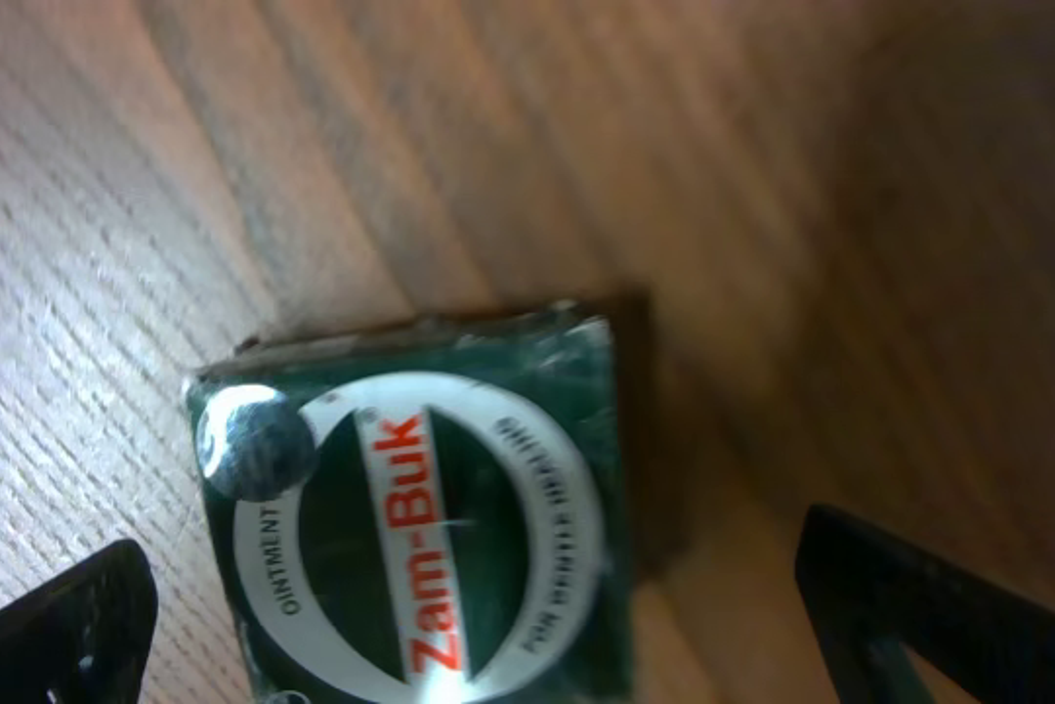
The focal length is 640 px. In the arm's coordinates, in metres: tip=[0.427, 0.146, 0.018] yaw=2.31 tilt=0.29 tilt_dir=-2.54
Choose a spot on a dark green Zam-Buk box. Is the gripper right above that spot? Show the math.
Dark green Zam-Buk box: at (411, 458)
Spot straight below the gripper: (453, 580)
Gap right in the image ≈ -0.007 m
Gap up in the image ≈ 0.020 m
Image right, in the arm's axes = (cos(yaw), sin(yaw)) = (cos(2.31), sin(2.31)) = (-0.674, 0.739)
Image up, in the arm's axes = (-sin(yaw), cos(yaw)) = (-0.739, -0.674)
Move = gap right × image right + gap up × image up = -0.007 × (-0.674, 0.739) + 0.020 × (-0.739, -0.674) = (-0.010, -0.019) m
Target = tip + move = (0.427, 0.146) + (-0.010, -0.019) = (0.417, 0.127) m
Distance to move = √((-0.010)² + (-0.019)²) = 0.021 m
Lined up (within 0.02 m)? 0.021 ≥ 0.02, so no
